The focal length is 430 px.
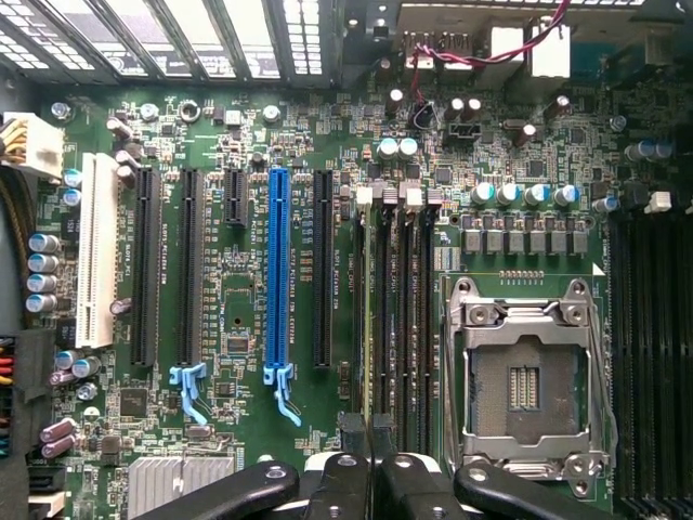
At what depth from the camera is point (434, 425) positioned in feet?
0.660

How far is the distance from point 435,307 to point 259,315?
0.277 feet

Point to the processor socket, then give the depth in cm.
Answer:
(525,373), 20.3 cm

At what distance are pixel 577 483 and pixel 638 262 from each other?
0.111 metres

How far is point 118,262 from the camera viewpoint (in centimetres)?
20.1

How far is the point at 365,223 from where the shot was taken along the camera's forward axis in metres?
0.197

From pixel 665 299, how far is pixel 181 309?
0.766 ft

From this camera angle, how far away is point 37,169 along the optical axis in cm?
18.6

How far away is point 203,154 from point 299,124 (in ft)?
0.161

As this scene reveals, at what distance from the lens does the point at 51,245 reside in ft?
0.645

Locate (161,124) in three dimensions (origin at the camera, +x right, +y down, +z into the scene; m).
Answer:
(-0.090, -0.069, 0.206)

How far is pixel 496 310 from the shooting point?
0.201 m

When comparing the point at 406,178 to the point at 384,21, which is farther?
the point at 406,178

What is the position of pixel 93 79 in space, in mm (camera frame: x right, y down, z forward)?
(-120, -89, 201)

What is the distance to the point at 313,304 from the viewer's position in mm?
200

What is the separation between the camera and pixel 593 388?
0.666ft
